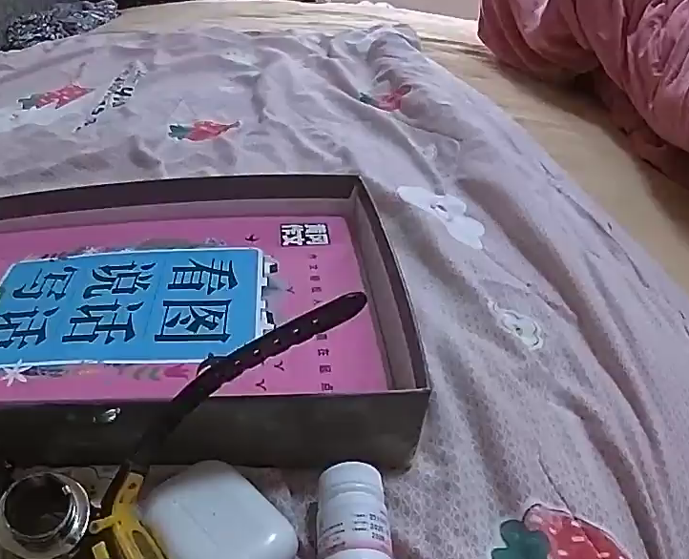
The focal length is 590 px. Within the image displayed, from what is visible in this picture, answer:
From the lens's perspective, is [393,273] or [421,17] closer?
[393,273]

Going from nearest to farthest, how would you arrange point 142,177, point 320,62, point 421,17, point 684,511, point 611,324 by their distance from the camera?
point 684,511 < point 611,324 < point 142,177 < point 320,62 < point 421,17

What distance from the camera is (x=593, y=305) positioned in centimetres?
35.0

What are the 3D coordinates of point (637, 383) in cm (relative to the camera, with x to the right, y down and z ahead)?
(16.7, 4.8, 29.8)

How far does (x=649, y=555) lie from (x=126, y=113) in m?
0.631

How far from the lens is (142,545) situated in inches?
6.87

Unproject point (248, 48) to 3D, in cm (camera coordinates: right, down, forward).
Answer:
(-13.4, -37.2, 87.0)

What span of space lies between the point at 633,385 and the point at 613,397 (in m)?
0.018

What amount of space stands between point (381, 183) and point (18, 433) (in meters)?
0.333

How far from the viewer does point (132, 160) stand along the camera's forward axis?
511 mm

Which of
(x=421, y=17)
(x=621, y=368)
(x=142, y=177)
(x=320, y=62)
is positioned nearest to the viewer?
(x=621, y=368)

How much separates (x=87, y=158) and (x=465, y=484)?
0.453 meters

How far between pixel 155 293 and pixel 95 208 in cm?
11.8

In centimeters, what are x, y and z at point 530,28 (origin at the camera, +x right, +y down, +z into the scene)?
(32.6, -44.3, 91.1)

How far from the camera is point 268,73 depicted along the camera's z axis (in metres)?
0.722

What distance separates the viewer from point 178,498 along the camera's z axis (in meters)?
0.202

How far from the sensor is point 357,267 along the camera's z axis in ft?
1.166

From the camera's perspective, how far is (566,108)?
864 mm

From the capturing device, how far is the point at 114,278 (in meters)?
0.336

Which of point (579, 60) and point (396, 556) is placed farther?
point (579, 60)

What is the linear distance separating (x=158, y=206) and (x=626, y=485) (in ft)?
1.120

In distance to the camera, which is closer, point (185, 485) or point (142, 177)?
point (185, 485)

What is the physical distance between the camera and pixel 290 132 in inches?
23.07
